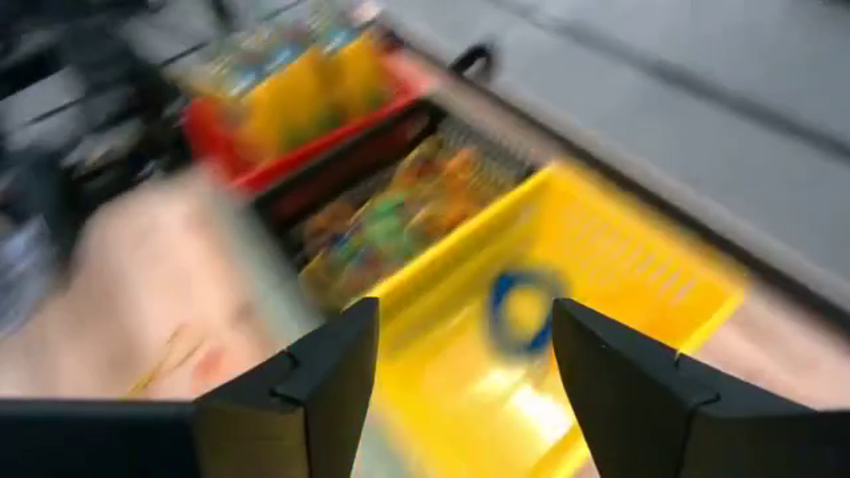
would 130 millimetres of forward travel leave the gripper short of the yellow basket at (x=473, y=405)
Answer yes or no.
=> No
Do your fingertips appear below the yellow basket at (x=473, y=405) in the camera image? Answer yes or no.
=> No
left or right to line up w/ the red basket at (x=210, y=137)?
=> left
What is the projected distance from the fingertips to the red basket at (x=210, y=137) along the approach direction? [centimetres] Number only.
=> 22.0
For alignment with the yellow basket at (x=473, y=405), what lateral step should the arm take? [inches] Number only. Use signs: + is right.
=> 0.6
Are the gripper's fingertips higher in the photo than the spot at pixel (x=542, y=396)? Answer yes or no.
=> Yes
